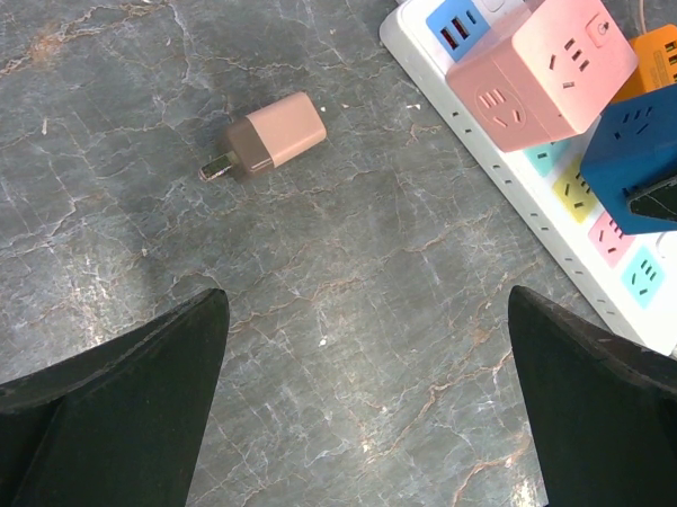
How long would the small tan charger be if I held it up to a ruler? Measure in centimetres. Round it. Digits only.
7

Give the depth of the pink cube @ (535, 81) relative to the camera. Measure in centimetres. Round it. Digits only.
22

how far away is the small tan charger @ (267, 138) from the white power strip @ (641, 281)
Measure in centimetres. Round it. Digits only.
27

Would a ruler show the small tan charger as wider than 4 centimetres?
Nope

